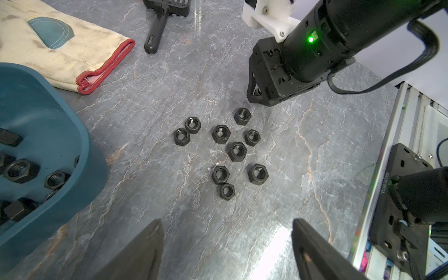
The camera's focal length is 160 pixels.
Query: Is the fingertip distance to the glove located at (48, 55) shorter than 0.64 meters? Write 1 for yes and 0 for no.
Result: 1
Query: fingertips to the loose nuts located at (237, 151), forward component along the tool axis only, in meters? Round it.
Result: 0.13 meters more.
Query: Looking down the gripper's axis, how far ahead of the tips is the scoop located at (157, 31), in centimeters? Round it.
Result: That'd be 28 centimeters.
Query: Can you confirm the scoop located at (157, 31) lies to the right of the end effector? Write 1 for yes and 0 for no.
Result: 0
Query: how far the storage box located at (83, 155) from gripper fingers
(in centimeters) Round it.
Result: roughly 13 centimeters
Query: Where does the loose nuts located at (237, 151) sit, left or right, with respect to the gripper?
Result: The answer is right.
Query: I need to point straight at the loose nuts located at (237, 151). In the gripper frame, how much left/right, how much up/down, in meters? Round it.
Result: The gripper should go 0.02 meters to the right and 0.03 meters down.
